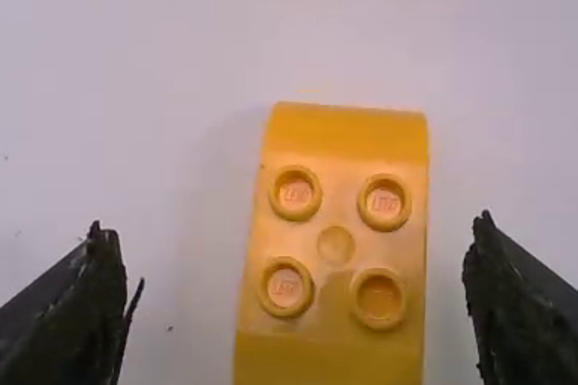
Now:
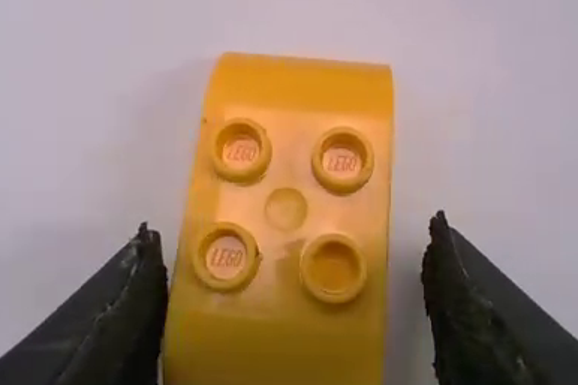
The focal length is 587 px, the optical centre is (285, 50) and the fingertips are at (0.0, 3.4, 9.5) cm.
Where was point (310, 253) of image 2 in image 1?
[358, 284]
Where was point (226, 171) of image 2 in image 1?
[283, 211]
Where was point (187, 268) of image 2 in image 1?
[252, 298]
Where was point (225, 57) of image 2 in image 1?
[278, 107]
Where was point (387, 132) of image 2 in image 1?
[423, 176]
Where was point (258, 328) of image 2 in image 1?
[315, 351]
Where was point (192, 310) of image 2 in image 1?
[255, 339]
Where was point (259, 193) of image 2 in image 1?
[312, 231]
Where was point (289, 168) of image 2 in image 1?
[338, 209]
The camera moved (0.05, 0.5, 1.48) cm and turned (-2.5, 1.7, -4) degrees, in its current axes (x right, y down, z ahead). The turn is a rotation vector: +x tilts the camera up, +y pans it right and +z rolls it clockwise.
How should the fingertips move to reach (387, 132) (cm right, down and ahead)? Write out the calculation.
In image 1: (423, 176)
Lens distortion: too large to triangulate
Depth by eye ≈ 9.2 cm
Right of the camera = (x − centre x) × depth ÷ focal length = (387 − 285) × 9.2 ÷ 587 = 1.6 cm
Down from the camera = (y − centre y) × depth ÷ focal length = (132 − 50) × 9.2 ÷ 587 = 1.3 cm
Offset = (right, down, depth) − fingertips = (1.6, 1.3, 9.2) − (0.0, 3.4, 9.5) = (1.6, -2.1, -0.3) cm
If I closed now, would that point be between the fingertips? no
